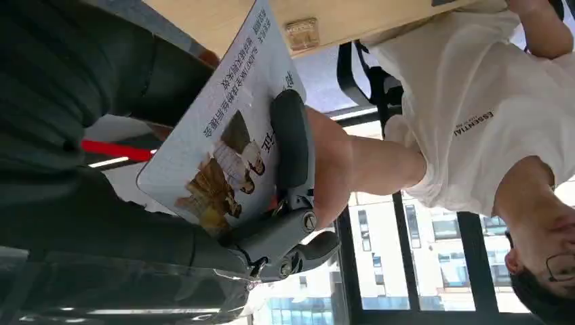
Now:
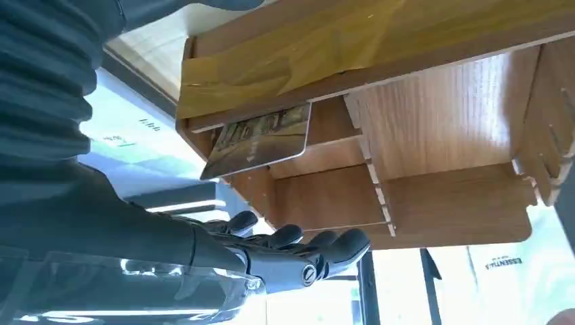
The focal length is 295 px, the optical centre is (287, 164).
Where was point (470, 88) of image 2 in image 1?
out of view
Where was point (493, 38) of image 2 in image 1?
out of view
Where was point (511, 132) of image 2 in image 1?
out of view
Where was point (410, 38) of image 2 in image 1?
out of view
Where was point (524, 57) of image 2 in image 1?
out of view
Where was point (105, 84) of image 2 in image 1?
out of view
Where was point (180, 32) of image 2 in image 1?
out of view
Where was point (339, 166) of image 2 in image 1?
out of view
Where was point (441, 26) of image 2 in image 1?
out of view
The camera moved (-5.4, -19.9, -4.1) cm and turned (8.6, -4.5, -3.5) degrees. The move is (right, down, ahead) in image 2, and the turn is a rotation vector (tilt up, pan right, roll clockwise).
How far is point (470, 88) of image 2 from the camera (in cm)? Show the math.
Match in image 1: out of view, so can't triangulate
Estimated depth ≈ 18.9 cm
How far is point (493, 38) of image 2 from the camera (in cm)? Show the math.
Match in image 1: out of view, so can't triangulate
Estimated depth ≈ 12.0 cm
